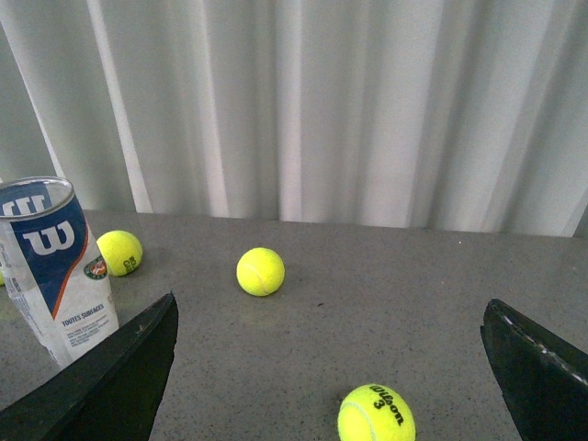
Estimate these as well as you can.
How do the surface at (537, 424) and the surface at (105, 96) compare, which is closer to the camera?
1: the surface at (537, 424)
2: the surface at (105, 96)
1
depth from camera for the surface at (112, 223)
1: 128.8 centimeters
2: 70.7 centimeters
2
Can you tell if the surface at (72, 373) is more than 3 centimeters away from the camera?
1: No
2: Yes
2
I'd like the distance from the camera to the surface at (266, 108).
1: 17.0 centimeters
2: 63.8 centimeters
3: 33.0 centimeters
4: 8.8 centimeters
2
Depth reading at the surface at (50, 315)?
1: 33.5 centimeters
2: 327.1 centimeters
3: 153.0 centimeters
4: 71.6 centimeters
1
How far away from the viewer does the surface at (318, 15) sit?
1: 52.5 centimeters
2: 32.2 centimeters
1
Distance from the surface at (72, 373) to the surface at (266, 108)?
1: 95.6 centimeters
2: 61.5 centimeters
2
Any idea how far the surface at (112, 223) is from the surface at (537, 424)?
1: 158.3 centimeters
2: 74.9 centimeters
2
